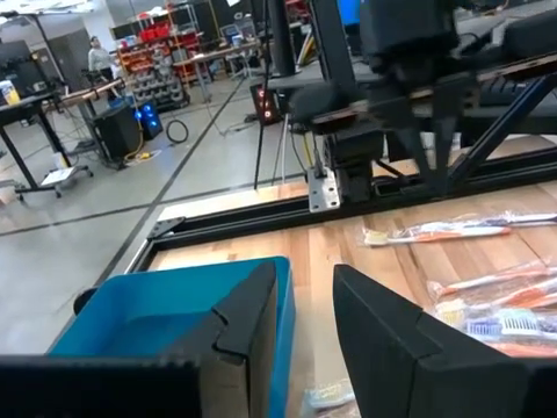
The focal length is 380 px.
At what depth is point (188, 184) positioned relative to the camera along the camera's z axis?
3339 millimetres

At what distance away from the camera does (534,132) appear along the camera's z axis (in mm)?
691

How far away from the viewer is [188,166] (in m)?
3.753

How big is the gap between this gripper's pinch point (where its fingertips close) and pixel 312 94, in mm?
206

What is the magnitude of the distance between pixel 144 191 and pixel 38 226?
972 mm

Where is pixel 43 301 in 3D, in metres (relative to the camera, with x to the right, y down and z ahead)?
(-1.421, 0.558, 2.219)

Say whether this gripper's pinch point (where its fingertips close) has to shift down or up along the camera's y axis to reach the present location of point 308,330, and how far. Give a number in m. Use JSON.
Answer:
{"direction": "down", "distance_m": 0.117}

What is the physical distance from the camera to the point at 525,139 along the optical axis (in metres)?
0.702

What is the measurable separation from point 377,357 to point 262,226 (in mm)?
565

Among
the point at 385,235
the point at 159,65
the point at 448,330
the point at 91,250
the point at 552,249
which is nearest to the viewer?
the point at 448,330

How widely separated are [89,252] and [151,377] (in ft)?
9.671

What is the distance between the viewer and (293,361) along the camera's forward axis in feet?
1.285

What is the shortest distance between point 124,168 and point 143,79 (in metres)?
1.494

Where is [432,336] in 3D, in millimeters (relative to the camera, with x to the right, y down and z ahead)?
(26, 22, 65)

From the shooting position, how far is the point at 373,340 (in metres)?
0.075

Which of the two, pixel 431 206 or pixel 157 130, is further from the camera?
pixel 157 130

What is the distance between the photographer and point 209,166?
3.608 m

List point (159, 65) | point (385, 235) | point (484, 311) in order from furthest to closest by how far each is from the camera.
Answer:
point (159, 65), point (385, 235), point (484, 311)

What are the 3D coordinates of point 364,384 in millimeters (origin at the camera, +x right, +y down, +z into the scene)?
(19, 38, 81)

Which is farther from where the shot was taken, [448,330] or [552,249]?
[552,249]

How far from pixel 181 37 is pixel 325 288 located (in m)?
5.308

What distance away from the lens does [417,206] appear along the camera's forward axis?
0.595m

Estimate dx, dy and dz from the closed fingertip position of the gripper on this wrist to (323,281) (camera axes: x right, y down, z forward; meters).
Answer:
(0.050, 0.075, 0.382)

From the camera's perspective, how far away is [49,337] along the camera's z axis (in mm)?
1909

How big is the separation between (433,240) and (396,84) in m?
0.307

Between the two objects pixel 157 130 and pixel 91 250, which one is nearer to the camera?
pixel 91 250

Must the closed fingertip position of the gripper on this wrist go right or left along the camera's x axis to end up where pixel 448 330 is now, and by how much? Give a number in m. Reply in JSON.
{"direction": "right", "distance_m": 0.023}
